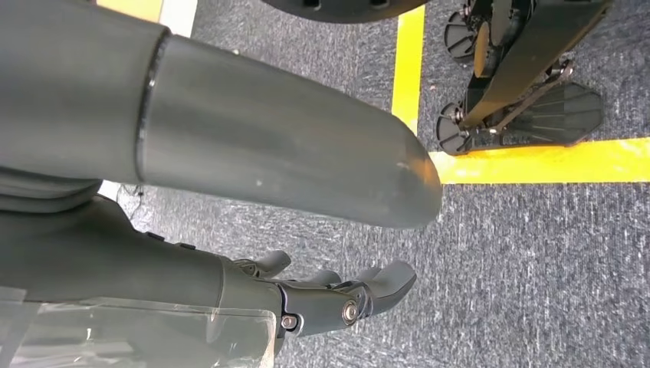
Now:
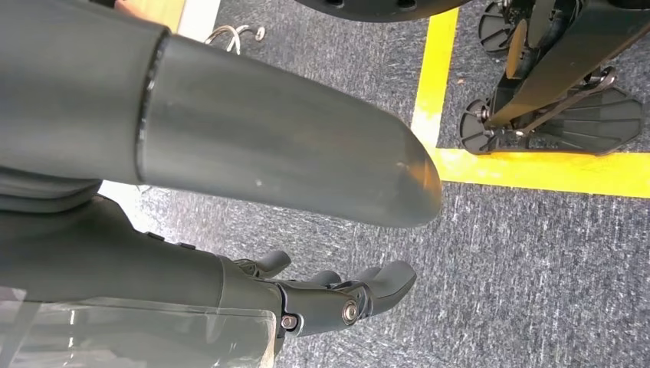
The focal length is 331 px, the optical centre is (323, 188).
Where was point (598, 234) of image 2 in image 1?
[576, 220]
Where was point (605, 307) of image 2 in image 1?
[591, 290]
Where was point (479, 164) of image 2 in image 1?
[458, 164]
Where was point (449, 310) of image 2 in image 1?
[444, 311]
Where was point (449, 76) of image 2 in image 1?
[421, 83]
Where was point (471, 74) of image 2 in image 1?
[442, 80]
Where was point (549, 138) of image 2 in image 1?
[520, 134]
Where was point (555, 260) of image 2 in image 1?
[539, 250]
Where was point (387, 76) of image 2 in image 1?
[362, 88]
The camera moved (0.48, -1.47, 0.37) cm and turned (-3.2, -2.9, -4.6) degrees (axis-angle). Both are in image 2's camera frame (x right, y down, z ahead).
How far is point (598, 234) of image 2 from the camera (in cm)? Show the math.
Same point in image 1: (576, 220)
Lens distortion: small
Corrected for the turn = (576, 220) rotated by (3.2, 2.9, 4.6) degrees = (599, 224)
Shift in y = 224 − 234 = -10 px
Pixels from centre = 224 − 188 = 36 px
Depth = (focal length × move down − pixels from centre × move ahead) ÷ shift = (331 × (-1.47) − 36 × 0.37) ÷ (-10) = (-486.57 − 13.32) ÷ (-10) = -499.89 ÷ (-10) = 50.0 cm
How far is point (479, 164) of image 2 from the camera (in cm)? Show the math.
Same point in image 1: (458, 164)
Lens distortion: small
Corrected for the turn = (458, 164) rotated by (3.2, 2.9, 4.6) degrees = (481, 157)
Shift in y = 157 − 164 = -7 px, too small to triangulate
Depth ≈ 65.1 cm
